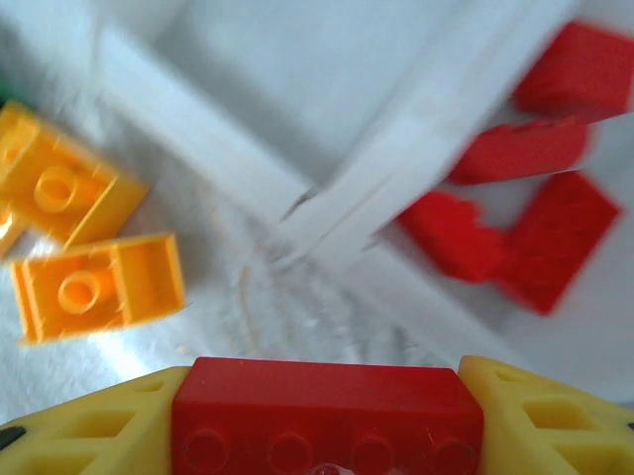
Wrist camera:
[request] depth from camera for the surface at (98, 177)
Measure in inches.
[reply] 5.7in
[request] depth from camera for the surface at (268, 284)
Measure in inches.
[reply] 7.4in
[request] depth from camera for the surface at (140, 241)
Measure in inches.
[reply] 5.9in
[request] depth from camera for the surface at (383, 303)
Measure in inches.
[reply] 6.2in
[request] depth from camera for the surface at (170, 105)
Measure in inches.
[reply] 5.5in
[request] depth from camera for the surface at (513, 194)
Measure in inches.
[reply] 7.7in
